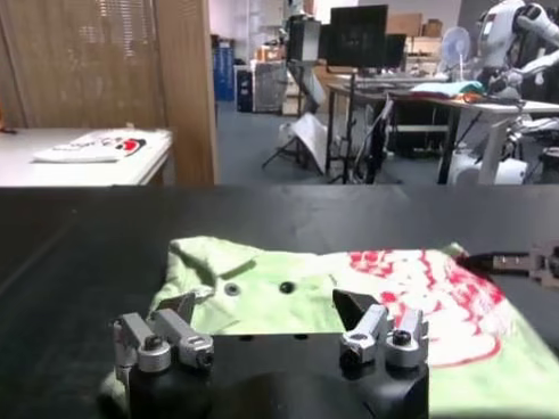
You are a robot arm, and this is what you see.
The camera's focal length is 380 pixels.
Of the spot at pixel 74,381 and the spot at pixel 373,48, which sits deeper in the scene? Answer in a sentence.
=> As for the spot at pixel 74,381 and the spot at pixel 373,48, the farther away is the spot at pixel 373,48.
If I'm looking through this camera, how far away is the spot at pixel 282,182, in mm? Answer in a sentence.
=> The spot at pixel 282,182 is at a depth of 3155 millimeters.
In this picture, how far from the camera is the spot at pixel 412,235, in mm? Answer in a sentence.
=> The camera is separated from the spot at pixel 412,235 by 509 millimeters.
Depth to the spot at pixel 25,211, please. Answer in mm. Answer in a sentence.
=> The picture puts the spot at pixel 25,211 at a depth of 543 millimeters.
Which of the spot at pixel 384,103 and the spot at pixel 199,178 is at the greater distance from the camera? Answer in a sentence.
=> Between the spot at pixel 384,103 and the spot at pixel 199,178, the greater distance from the camera belongs to the spot at pixel 384,103.
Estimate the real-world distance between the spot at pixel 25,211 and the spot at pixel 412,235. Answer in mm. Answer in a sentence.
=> The Euclidean distance from the spot at pixel 25,211 to the spot at pixel 412,235 measures 567 millimeters.
